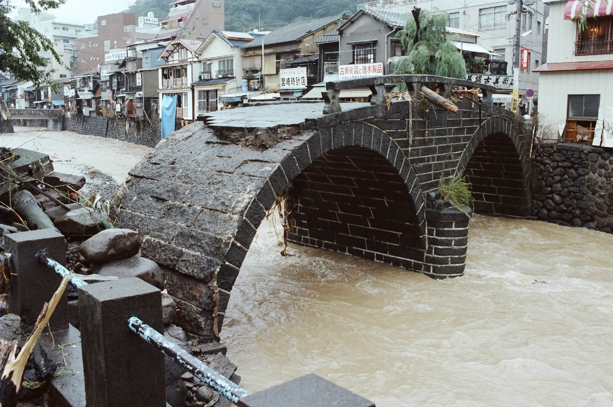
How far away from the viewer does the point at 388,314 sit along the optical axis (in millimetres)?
9438

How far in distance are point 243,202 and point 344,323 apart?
317 centimetres

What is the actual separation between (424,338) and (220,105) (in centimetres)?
2857

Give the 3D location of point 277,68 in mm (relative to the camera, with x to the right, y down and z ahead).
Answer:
(-1711, -7912, 32375)

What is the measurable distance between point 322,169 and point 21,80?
23.5 feet

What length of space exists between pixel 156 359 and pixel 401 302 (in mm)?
7422

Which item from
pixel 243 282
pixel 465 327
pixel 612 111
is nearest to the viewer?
pixel 465 327

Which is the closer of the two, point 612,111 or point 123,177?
point 612,111

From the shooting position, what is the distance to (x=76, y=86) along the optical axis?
53781 mm

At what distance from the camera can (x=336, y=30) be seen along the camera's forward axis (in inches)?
1145

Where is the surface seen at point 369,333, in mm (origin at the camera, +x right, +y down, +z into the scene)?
(980, 2019, 8578)

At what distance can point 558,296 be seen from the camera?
10.4m

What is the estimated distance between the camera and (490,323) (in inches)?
357

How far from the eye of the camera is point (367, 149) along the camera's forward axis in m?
9.81

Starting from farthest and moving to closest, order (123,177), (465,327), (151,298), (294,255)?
(123,177) > (294,255) > (465,327) > (151,298)

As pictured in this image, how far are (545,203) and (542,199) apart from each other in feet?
0.58

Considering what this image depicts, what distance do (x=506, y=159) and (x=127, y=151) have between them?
27450 mm

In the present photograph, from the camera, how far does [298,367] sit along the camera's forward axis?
290 inches

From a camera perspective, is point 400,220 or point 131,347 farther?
point 400,220

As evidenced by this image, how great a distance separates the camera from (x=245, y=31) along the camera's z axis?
54094mm

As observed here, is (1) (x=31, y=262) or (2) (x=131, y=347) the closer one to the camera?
(2) (x=131, y=347)

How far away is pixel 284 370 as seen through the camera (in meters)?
7.25

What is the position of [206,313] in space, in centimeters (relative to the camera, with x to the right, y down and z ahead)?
(-118, 130, 657)
